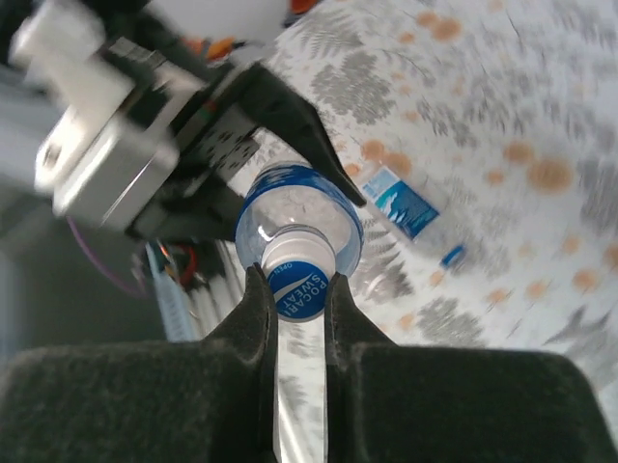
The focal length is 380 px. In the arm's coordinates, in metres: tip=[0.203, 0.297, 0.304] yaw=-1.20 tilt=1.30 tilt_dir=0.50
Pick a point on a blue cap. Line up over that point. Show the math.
Blue cap: pixel (298, 292)
Going straight down, the gripper lands at: (306, 278)
Offset right in the image ≈ 0.011 m, after correcting for the viewing angle (in raw pixels, the point is left of the landing spot)
Offset up in the image ≈ -0.013 m
Image right, in the arm's axes = (cos(yaw), sin(yaw)) = (cos(-1.20), sin(-1.20)) = (0.362, -0.932)
Image up, in the arm's axes = (-sin(yaw), cos(yaw)) = (0.932, 0.362)
Move = offset right × image right + offset up × image up = 0.011 × (0.362, -0.932) + (-0.013) × (0.932, 0.362) = (-0.008, -0.015) m
Goal = tip + move = (0.203, 0.297) + (-0.008, -0.015) = (0.195, 0.282) m
Length of the move = √((-0.008)² + (-0.015)²) = 0.017 m
Lined up already (within 0.02 m)? 0.017 < 0.02, so yes
